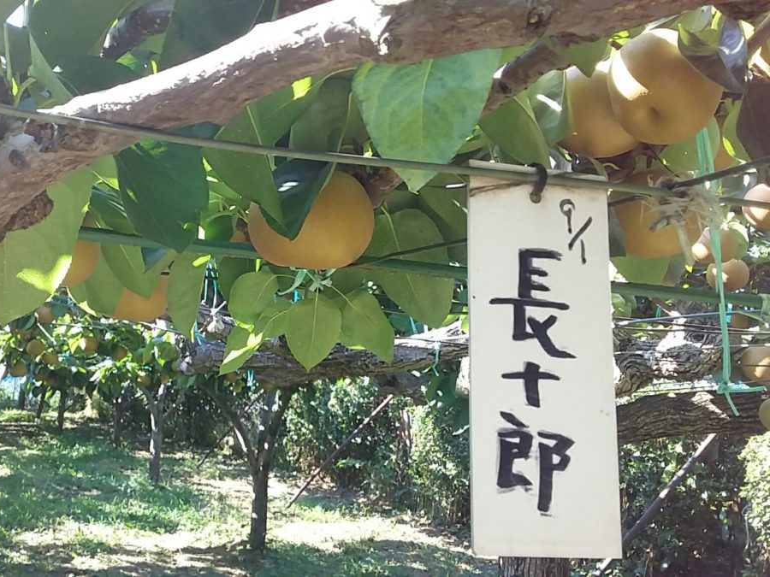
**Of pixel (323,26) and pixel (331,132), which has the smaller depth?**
Pixel (323,26).

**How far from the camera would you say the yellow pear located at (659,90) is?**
65.0 centimeters.

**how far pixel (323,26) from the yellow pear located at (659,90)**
30.5 centimeters.

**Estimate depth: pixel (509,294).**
64.1 centimeters.

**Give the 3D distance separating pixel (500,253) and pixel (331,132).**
16.5 centimeters.

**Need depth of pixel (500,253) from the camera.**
63.9 centimeters.

